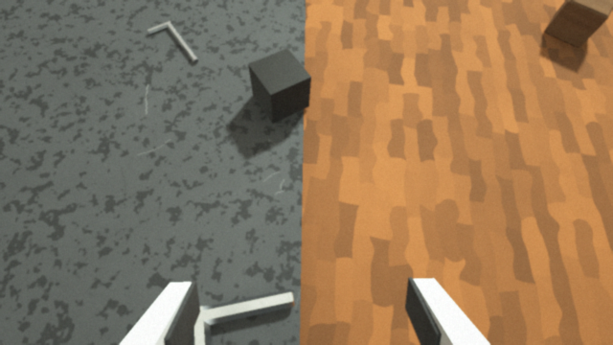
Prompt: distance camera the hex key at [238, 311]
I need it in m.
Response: Approximately 0.15 metres.

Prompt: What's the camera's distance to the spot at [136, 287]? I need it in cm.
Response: I'd say 16 centimetres.

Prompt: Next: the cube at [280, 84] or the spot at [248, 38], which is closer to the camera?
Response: The cube at [280, 84] is closest.

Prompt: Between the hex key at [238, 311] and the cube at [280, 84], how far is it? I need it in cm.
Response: It's about 12 centimetres.

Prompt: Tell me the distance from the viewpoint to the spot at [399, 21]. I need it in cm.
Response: Roughly 26 centimetres from the viewpoint.

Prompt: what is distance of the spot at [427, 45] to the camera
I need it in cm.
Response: Roughly 25 centimetres.

